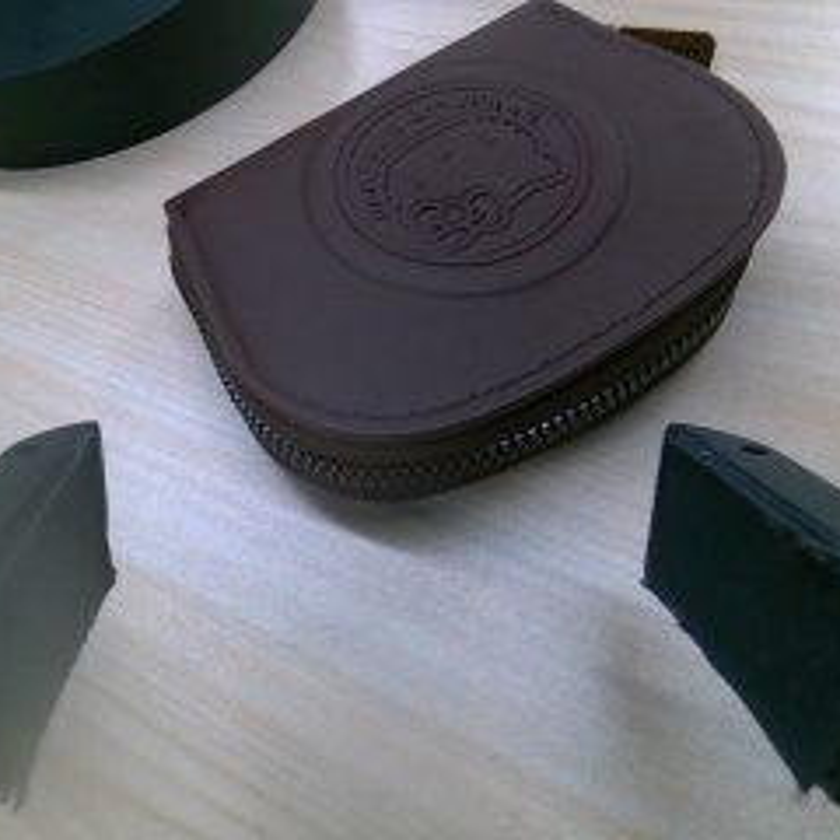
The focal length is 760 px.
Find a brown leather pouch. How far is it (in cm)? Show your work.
Pixel: (456, 267)
Opposite edges: (232, 392), (751, 108)
Apparent size = √((751 - 232)² + (392 - 108)²) = 592 px
Actual size ≈ 10.6 cm
Distance = focal length · actual size / apparent size = 760 · 10.6 / 592 = 13.6 cm
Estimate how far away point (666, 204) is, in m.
0.130
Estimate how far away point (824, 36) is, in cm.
17.5
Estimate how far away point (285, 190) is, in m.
0.151
